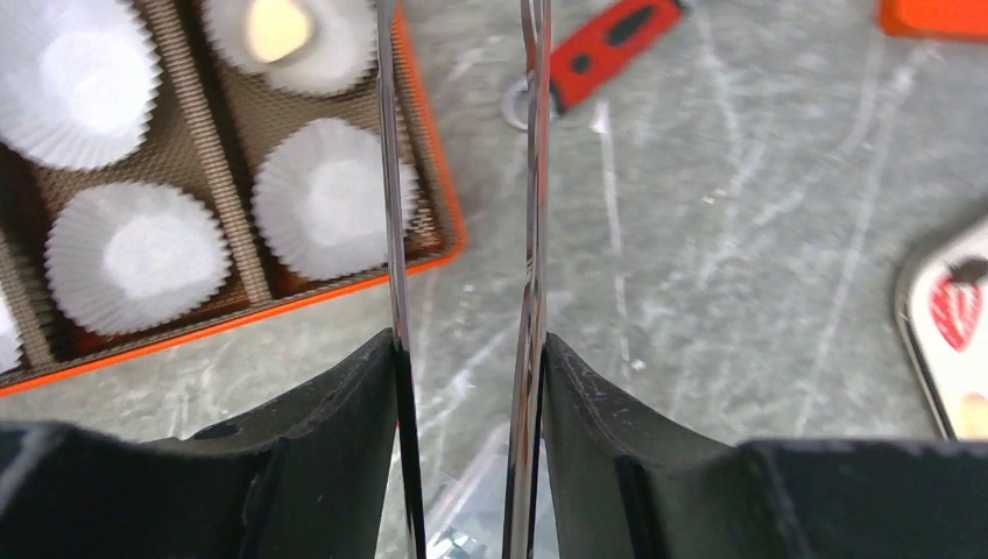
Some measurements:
The red-handled wrench, left or right of the fingertips, and how much? Answer: Right by 63 mm
How far is the white strawberry-printed tray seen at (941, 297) laterally from where the fingertips are? Answer: Right by 344 mm
How far forward is the white strawberry-printed tray, measured from the fingertips along where the gripper points? Answer: Around 151 mm
